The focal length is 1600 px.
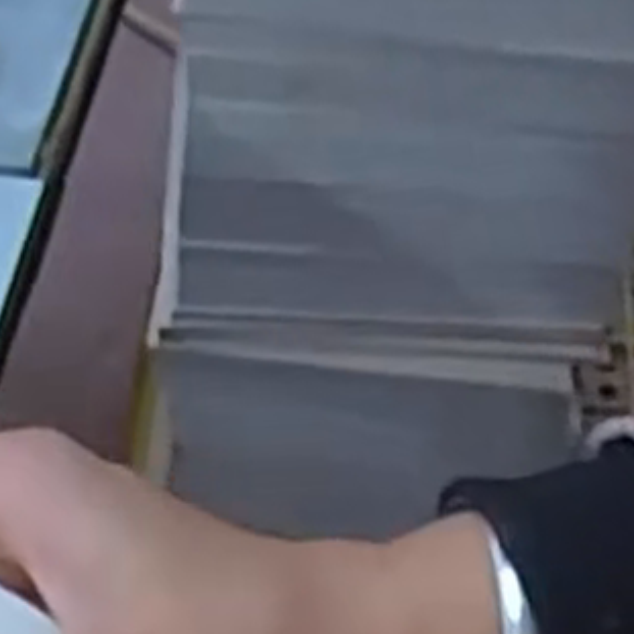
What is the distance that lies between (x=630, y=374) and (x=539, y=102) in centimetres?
41.9

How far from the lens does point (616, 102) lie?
1.939 ft

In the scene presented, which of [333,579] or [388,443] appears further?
[388,443]

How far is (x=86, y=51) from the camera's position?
22.84 inches

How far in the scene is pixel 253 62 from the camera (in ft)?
1.932

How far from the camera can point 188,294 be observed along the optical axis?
698 millimetres

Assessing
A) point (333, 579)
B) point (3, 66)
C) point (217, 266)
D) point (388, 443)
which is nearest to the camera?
point (333, 579)

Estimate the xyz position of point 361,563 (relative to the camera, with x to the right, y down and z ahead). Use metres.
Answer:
(0.009, 0.052, 0.345)

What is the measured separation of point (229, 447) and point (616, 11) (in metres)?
0.307

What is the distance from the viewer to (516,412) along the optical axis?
2.414ft

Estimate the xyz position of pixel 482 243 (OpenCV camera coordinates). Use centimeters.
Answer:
(6.8, -3.0, 66.3)

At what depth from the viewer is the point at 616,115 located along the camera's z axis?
1.963ft

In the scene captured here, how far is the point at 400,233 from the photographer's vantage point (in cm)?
65.9

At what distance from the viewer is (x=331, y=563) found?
342 mm

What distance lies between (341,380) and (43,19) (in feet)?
0.760

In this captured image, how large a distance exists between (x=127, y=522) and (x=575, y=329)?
0.407m

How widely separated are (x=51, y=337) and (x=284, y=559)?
1075 mm

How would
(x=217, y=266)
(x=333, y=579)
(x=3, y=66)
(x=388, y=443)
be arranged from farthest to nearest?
(x=388, y=443)
(x=217, y=266)
(x=3, y=66)
(x=333, y=579)

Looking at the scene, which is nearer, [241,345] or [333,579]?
[333,579]

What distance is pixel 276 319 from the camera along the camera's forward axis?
702mm

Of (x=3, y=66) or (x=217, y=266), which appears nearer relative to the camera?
(x=3, y=66)

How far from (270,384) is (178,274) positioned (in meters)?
0.072

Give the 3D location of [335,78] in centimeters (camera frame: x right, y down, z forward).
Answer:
(0.7, -8.9, 59.3)
